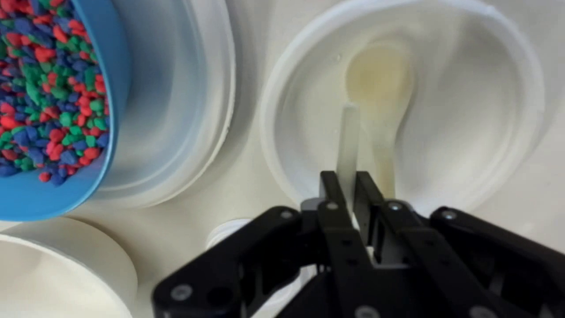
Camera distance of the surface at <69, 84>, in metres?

0.164 metres

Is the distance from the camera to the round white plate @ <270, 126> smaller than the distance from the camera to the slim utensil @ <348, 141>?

No

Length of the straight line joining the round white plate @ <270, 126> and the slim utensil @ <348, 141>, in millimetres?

49 millimetres

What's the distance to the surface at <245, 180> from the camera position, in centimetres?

22.8 centimetres

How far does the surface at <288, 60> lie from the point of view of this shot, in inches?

6.7 inches

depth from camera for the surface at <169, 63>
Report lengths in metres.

0.191 metres

